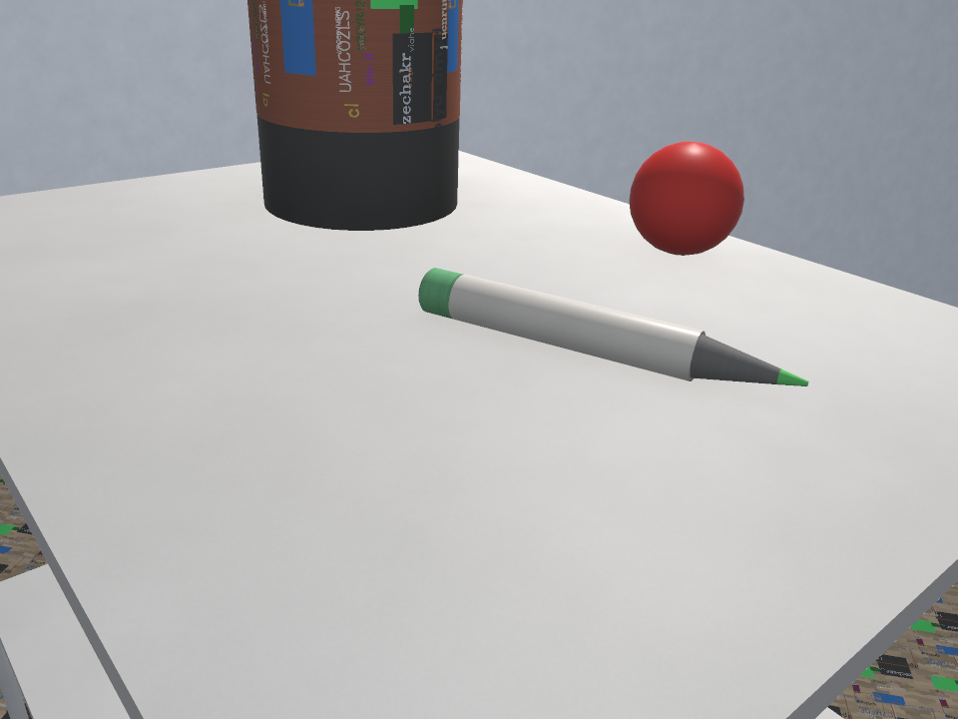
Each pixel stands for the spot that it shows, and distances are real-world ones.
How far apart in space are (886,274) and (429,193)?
3.83 meters

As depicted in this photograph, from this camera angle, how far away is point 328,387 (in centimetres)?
22.2

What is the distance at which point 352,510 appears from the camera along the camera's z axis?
17.5 cm

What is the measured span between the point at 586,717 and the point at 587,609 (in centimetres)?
2.4

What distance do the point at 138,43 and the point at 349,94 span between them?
7.644 ft

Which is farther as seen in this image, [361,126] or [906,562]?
[361,126]

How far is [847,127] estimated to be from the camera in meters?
3.27

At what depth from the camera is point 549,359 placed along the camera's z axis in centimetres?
24.3

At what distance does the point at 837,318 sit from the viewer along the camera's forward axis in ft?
0.91

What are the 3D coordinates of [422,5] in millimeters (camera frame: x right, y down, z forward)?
(-21, -134, 314)

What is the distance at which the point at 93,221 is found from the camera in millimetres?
341

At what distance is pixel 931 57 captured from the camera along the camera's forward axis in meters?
3.26

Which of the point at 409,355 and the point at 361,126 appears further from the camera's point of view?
the point at 361,126

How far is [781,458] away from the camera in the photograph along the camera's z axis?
0.20 metres

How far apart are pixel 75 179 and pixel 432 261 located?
8.035ft

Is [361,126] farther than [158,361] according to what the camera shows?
Yes

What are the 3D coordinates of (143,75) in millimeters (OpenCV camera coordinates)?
(-957, -809, 2356)
